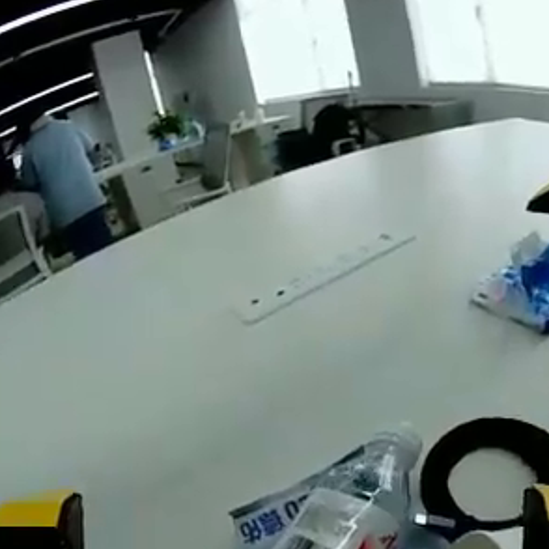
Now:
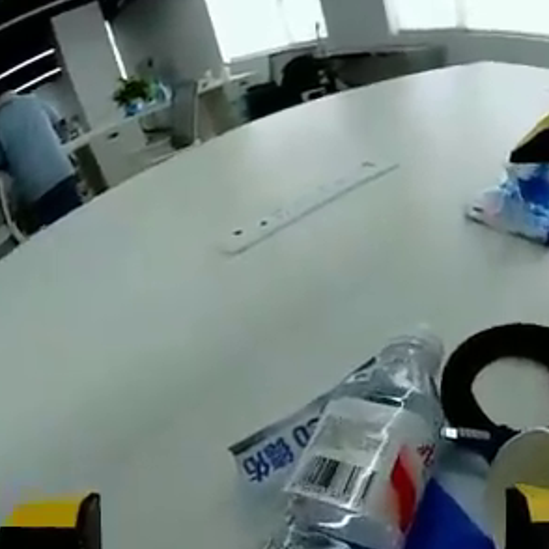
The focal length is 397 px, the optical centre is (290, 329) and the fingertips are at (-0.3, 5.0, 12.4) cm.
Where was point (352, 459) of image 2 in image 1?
[324, 541]
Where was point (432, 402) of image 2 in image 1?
[400, 497]
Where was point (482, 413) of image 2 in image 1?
[453, 502]
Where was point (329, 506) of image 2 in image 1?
out of view
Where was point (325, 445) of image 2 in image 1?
[305, 526]
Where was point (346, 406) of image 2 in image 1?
[325, 495]
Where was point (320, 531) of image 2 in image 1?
out of view
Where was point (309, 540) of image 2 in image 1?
out of view
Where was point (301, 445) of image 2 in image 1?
[290, 518]
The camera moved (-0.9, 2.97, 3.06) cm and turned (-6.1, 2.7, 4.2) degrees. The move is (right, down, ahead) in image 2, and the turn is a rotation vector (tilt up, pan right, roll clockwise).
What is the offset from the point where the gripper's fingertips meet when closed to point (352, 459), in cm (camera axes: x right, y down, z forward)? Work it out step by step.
Same point in image 1: (324, 541)
Lens distortion: too large to triangulate
Depth by eye ~ 14.5 cm
Right of the camera ~ 2.4 cm
Down from the camera ~ 5.0 cm
Offset = (right, down, depth) - fingertips = (2.4, 5.0, 14.5) - (-0.3, 5.0, 12.4) = (2.7, 0.0, 2.1) cm
Would the fingertips close on that exact spot? no
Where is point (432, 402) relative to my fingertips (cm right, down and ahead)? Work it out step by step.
Same point in image 1: (400, 497)
Lens distortion: too large to triangulate
Depth by eye ~ 16.9 cm
Right of the camera ~ 6.4 cm
Down from the camera ~ 3.3 cm
Offset = (right, down, depth) - fingertips = (6.4, 3.3, 16.9) - (-0.3, 5.0, 12.4) = (6.7, -1.7, 4.5) cm
Would the fingertips close on that exact spot? no
